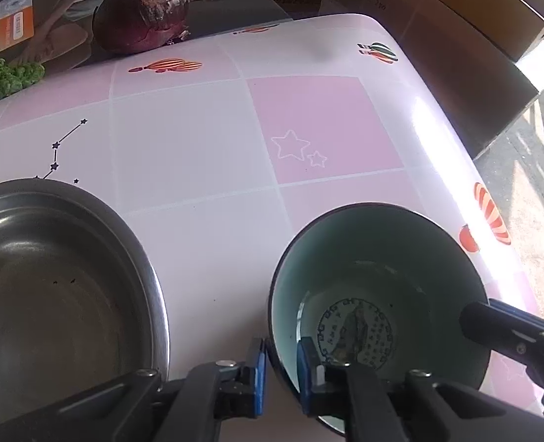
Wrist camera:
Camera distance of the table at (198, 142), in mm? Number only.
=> 244
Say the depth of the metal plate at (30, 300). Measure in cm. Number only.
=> 17.4
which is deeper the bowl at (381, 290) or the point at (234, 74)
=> point at (234, 74)
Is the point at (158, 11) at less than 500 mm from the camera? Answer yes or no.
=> Yes
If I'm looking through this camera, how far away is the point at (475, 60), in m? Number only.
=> 0.630
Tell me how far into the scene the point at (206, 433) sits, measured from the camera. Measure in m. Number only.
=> 0.065
